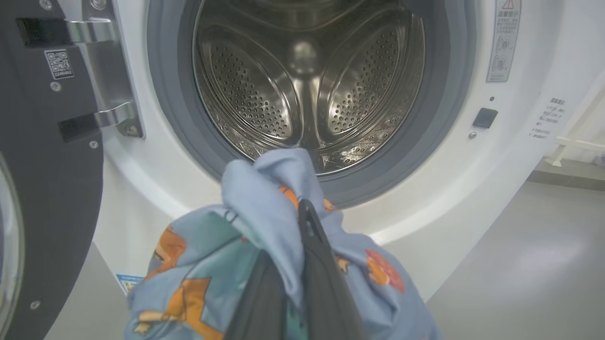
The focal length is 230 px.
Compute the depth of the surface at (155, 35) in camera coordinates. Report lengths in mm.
208 millimetres.
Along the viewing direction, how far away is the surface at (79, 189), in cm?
20 centimetres.
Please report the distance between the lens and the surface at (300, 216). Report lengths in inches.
4 inches.
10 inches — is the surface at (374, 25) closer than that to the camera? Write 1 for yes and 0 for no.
0
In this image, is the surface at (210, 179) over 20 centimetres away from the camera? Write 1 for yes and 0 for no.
1
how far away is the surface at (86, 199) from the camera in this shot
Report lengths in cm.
21 centimetres.
